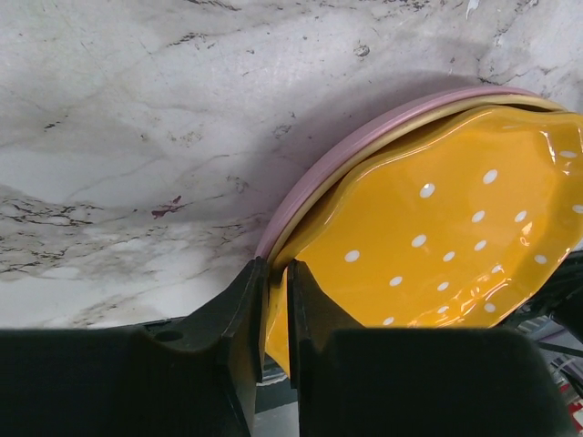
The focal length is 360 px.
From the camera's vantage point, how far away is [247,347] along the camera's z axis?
0.291 ft

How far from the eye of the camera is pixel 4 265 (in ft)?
0.458

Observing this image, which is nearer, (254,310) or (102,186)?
(254,310)

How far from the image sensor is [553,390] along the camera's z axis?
30 mm

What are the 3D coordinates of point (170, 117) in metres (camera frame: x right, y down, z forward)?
(-0.045, -0.038, 0.129)

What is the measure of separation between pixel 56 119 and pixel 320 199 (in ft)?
0.308

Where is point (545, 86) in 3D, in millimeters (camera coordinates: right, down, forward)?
(138, -75, 195)

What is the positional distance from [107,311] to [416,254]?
16.3 centimetres

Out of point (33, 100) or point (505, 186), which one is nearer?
point (33, 100)

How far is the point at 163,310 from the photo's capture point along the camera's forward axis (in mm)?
192

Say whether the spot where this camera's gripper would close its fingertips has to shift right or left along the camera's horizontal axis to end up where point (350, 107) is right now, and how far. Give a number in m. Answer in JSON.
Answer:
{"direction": "right", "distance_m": 0.031}

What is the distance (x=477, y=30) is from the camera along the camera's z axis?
0.155 m

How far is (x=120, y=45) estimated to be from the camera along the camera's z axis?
0.109 metres

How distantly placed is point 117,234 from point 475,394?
0.151 meters

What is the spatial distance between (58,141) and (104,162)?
1.5 cm

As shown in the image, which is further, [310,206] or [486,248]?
[486,248]

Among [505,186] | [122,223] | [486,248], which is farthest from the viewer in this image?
[486,248]

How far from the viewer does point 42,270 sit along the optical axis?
5.82 inches

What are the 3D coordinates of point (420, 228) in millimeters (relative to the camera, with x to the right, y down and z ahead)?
(64, 3, 181)

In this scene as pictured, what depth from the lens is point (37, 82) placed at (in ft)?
0.351

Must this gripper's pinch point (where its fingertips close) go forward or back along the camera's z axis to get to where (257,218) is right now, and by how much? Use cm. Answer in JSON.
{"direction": "forward", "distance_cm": 2.6}

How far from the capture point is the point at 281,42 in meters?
0.127

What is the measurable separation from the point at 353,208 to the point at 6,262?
0.142 metres

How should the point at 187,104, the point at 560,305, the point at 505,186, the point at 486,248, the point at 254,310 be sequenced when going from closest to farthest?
the point at 254,310 < the point at 187,104 < the point at 505,186 < the point at 486,248 < the point at 560,305

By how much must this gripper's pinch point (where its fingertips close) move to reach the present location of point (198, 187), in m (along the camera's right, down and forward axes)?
(-0.034, -0.034, 0.002)

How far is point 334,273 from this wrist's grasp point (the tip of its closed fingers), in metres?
0.042
